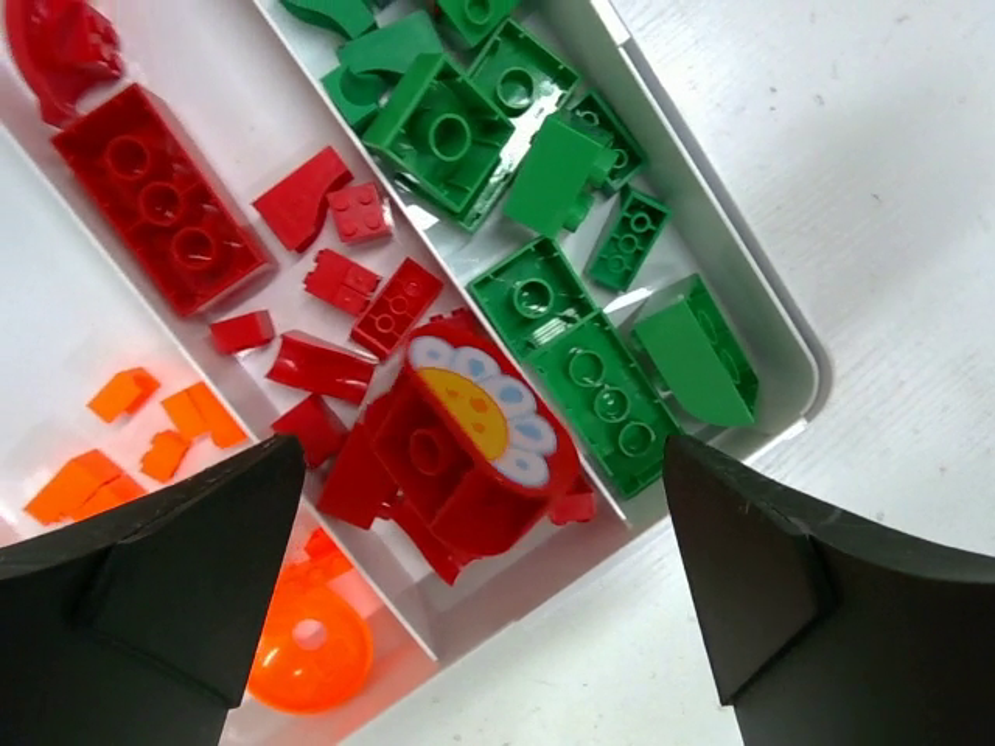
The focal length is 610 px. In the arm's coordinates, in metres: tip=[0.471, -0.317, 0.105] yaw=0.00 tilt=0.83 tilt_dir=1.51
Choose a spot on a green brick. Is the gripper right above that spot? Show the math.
Green brick: pixel (689, 342)
Going straight down, the gripper lands at: (476, 439)
Gap right in the image ≈ 0.068 m
Gap up in the image ≈ 0.025 m
Image right, in the arm's axes = (cos(yaw), sin(yaw)) = (cos(0.00), sin(0.00)) = (1.000, 0.000)
Image up, in the arm's axes = (-sin(yaw), cos(yaw)) = (0.000, 1.000)
Move = gap right · image right + gap up · image up = 0.068 · (1.000, 0.000) + 0.025 · (0.000, 1.000) = (0.068, 0.025) m
Target = tip + move = (0.471, -0.317) + (0.068, 0.025) = (0.539, -0.292) m
Length of the move = √(0.068² + 0.025²) = 0.072 m
Lined up (within 0.02 m)? 0.072 ≥ 0.02, so no
